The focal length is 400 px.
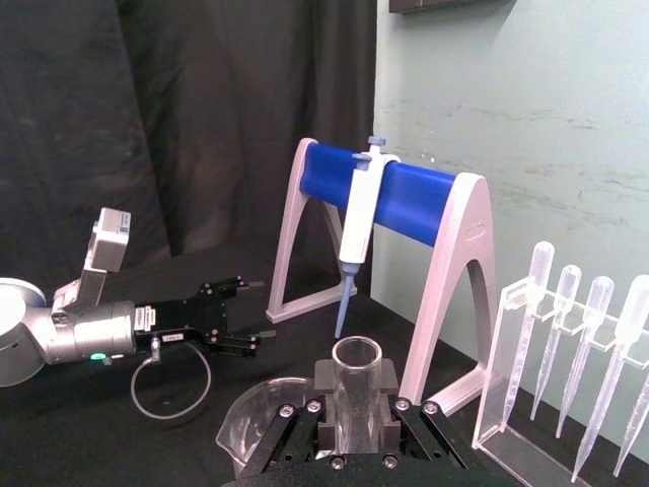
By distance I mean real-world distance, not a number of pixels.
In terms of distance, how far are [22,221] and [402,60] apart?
0.805 meters

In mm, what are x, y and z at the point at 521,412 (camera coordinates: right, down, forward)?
(227, 193, 454)

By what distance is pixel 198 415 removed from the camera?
45.7cm

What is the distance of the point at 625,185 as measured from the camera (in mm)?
598

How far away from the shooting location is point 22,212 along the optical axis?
68.3 cm

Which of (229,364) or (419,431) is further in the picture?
(229,364)

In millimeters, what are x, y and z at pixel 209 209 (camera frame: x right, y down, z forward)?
(-254, -77, 885)

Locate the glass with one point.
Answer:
[357,390]

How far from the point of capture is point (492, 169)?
0.767 m

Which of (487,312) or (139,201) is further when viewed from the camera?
(139,201)

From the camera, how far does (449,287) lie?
370 mm

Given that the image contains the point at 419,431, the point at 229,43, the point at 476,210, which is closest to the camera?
the point at 419,431

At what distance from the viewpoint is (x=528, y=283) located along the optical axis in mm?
338

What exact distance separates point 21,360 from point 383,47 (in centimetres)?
87.2

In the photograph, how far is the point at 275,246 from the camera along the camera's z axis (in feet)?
2.986

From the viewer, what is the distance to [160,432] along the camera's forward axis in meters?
0.436

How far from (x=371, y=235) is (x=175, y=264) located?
510mm

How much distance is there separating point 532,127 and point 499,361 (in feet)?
1.594
